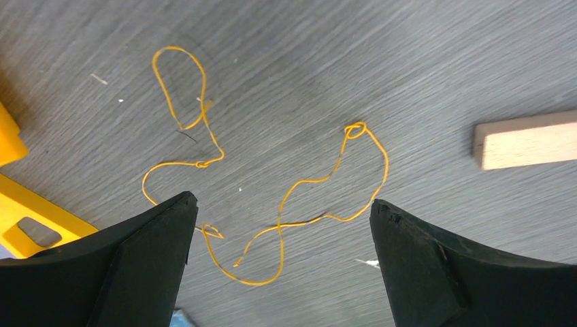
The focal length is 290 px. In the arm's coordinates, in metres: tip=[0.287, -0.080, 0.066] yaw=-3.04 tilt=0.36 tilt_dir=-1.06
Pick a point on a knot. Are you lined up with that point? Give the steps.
Knot: pixel (359, 125)
Where the gripper would land: (296, 146)
Gap right in the picture ≈ 0.040 m
Gap up in the picture ≈ 0.018 m
Picture right, in the arm's axes = (cos(yaw), sin(yaw)) = (cos(-3.04), sin(-3.04)) = (-0.995, -0.101)
Picture up, in the arm's axes = (-sin(yaw), cos(yaw)) = (0.101, -0.995)
Move = gap right * picture right + gap up * picture up = 0.040 * (-0.995, -0.101) + 0.018 * (0.101, -0.995) = (-0.038, -0.022) m
Goal = tip + move = (0.287, -0.080) + (-0.038, -0.022) = (0.249, -0.102) m
Distance to move = sqrt((-0.038)^2 + (-0.022)^2) = 0.044 m
Lined up (within 0.02 m)? 0.044 >= 0.02, so no
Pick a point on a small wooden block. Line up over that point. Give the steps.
Small wooden block: pixel (527, 141)
Where the gripper would land: (296, 146)
Gap right in the picture ≈ 0.132 m
Gap up in the picture ≈ 0.020 m
Picture right, in the arm's axes = (cos(yaw), sin(yaw)) = (cos(-3.04), sin(-3.04)) = (-0.995, -0.101)
Picture up, in the arm's axes = (-sin(yaw), cos(yaw)) = (0.101, -0.995)
Move = gap right * picture right + gap up * picture up = 0.132 * (-0.995, -0.101) + 0.020 * (0.101, -0.995) = (-0.129, -0.033) m
Goal = tip + move = (0.287, -0.080) + (-0.129, -0.033) = (0.158, -0.113) m
Distance to move = sqrt((-0.129)^2 + (-0.033)^2) = 0.133 m
Lined up before the move (within 0.02 m)? 0.133 >= 0.02, so no
